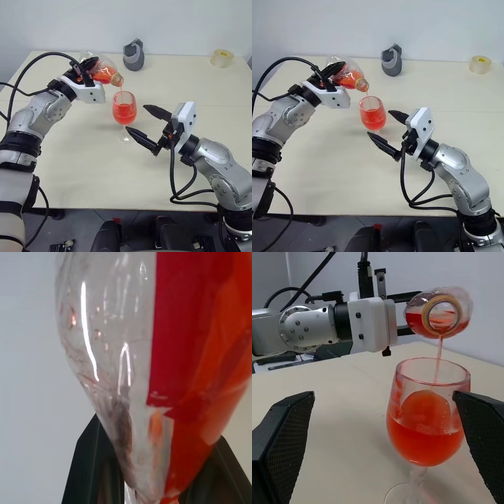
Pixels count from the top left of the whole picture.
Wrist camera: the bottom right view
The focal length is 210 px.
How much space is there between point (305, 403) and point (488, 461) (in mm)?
75

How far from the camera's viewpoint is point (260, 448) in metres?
0.056

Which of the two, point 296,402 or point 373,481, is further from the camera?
point 373,481

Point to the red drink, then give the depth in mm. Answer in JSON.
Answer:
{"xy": [439, 360], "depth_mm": 204}

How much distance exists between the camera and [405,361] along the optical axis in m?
0.196

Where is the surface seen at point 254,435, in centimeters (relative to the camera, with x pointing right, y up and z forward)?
(-3.8, -1.8, 6.1)

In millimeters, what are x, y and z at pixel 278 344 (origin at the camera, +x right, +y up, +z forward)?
(-122, 42, 245)

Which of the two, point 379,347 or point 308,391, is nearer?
point 308,391

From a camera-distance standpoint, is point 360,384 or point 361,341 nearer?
point 361,341

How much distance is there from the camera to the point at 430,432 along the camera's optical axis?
173mm

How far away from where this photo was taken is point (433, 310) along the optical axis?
0.185 meters

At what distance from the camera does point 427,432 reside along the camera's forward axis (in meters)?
0.174

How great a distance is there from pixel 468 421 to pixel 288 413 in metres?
0.075

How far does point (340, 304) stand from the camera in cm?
24.3

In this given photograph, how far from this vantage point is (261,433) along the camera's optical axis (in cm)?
6.1

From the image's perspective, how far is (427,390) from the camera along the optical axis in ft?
0.560

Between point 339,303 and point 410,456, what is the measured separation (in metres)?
0.187
